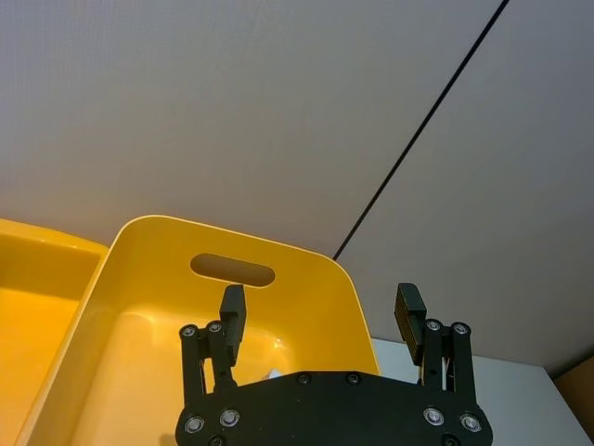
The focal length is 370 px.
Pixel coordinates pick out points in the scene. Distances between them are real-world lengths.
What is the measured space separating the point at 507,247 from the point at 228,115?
1.002 ft

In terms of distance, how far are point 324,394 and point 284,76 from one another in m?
0.20

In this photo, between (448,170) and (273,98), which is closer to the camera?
(273,98)

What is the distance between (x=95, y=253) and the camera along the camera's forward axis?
0.30 meters

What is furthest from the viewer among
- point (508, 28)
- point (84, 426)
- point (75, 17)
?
point (84, 426)

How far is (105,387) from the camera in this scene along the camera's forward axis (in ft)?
0.96

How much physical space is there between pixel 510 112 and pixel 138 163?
28.4cm

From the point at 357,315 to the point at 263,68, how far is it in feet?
0.69

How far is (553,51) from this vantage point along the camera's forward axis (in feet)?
0.81

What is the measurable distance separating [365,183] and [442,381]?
20.1 centimetres

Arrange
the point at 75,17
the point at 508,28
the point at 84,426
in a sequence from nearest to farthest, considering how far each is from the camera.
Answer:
the point at 75,17, the point at 508,28, the point at 84,426

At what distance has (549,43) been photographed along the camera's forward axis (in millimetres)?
243

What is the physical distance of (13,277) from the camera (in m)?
0.31

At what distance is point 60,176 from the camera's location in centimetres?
27.5

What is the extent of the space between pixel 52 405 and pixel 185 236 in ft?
0.49

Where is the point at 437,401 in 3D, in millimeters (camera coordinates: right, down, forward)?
(43, 55, 112)

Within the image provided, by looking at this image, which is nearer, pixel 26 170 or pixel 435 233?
pixel 26 170

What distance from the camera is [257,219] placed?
0.32 metres

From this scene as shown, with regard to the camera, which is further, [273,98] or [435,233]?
[435,233]

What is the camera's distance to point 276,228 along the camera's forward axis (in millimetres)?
329

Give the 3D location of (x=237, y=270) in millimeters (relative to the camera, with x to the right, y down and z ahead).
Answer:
(-60, 47, 354)

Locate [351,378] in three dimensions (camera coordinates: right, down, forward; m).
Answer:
(0.017, 0.051, 0.120)

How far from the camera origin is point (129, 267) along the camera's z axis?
0.31 metres
